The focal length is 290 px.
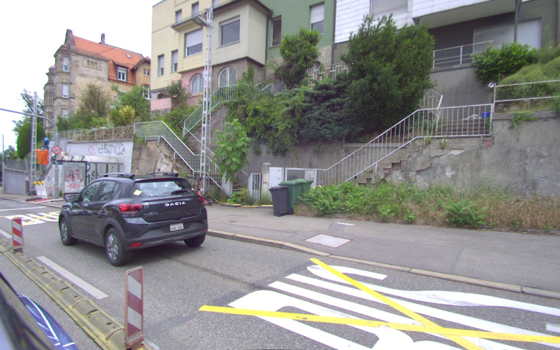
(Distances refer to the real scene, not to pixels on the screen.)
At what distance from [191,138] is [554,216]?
15.9 metres

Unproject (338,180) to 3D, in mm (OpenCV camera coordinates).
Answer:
(2605, 263, 12009)

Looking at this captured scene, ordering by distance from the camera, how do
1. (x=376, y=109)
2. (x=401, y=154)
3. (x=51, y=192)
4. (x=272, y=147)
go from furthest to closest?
(x=51, y=192)
(x=272, y=147)
(x=376, y=109)
(x=401, y=154)

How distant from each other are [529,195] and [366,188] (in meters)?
3.79

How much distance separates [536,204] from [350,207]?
4382mm

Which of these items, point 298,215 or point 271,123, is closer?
point 298,215

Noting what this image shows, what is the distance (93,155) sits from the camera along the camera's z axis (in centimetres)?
2081

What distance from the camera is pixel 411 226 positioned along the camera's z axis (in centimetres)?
710

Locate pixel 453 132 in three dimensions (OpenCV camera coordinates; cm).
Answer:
(612, -140, 1004)

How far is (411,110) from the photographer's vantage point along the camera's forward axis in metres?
10.3

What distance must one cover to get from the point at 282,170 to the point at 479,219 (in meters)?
6.81

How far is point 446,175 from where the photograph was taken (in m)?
8.52

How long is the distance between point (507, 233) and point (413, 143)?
191 inches

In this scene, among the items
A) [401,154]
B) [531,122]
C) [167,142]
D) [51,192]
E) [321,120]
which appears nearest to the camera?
[531,122]

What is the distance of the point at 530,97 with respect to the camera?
29.9 ft

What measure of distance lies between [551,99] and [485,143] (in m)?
2.97

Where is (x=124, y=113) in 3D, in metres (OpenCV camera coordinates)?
(-10.77, -4.15, 20.70)

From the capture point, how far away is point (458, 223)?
6.72 meters

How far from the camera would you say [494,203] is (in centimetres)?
667

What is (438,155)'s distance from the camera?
8.64 m

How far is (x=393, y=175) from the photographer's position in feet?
28.5

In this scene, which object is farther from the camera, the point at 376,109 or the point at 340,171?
the point at 340,171

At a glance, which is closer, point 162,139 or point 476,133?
point 476,133
